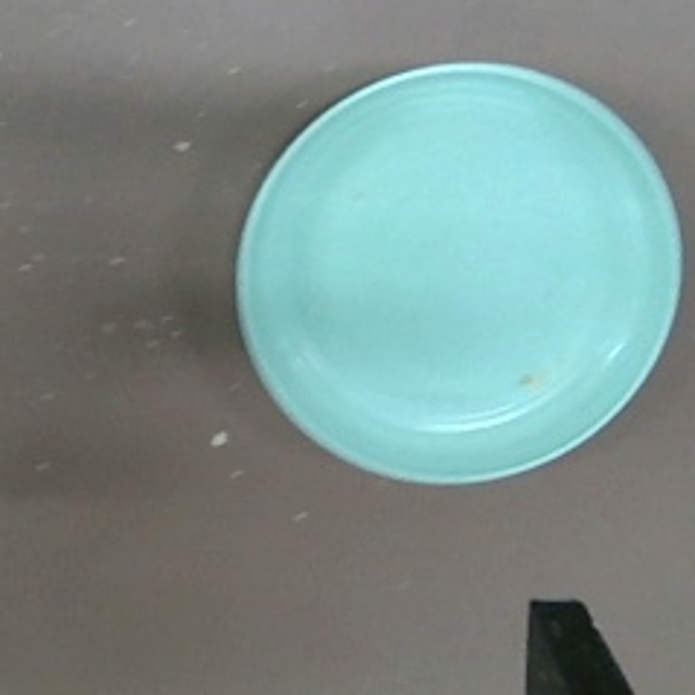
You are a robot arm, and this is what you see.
The width of the mint-green plate is 20.1 cm.
From the lens, the mint-green plate is about 52.9 cm away.
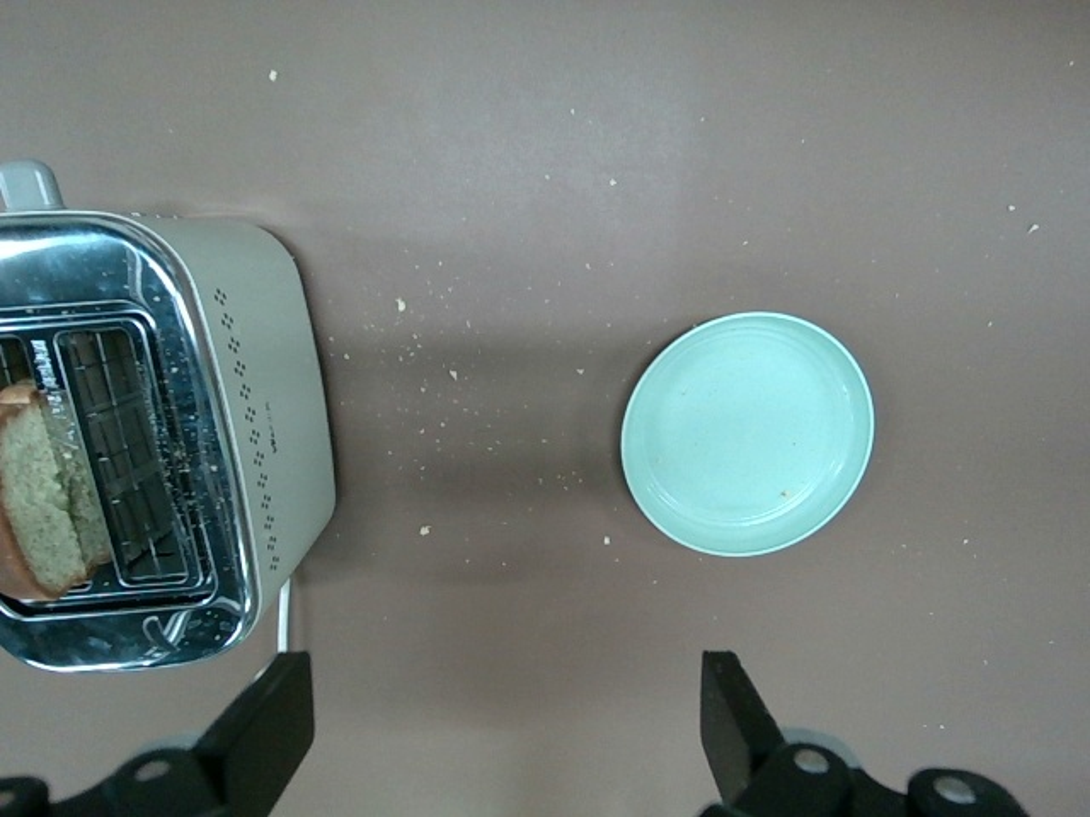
From the lens, the bread slice is about 32.6 cm away.
